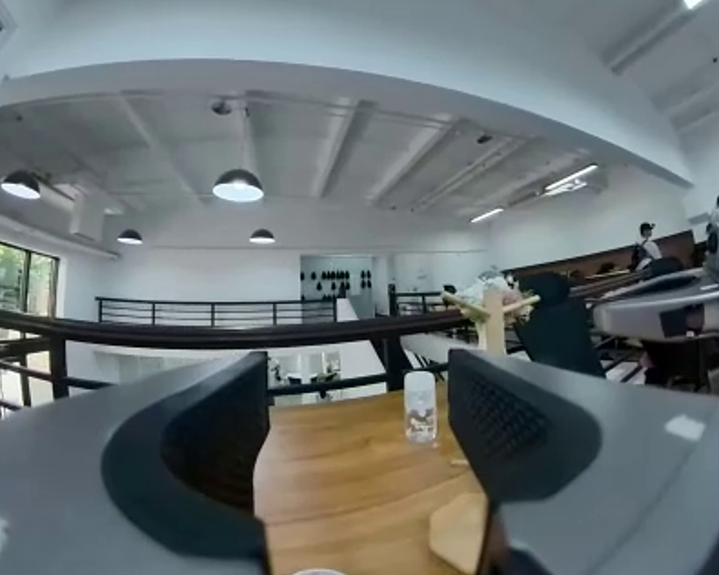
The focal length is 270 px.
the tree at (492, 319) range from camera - 30.2cm
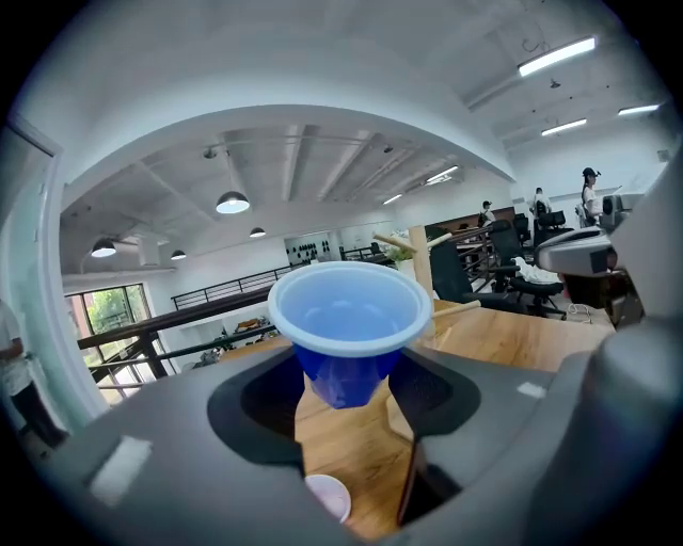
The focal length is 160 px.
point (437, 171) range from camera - 443.7cm
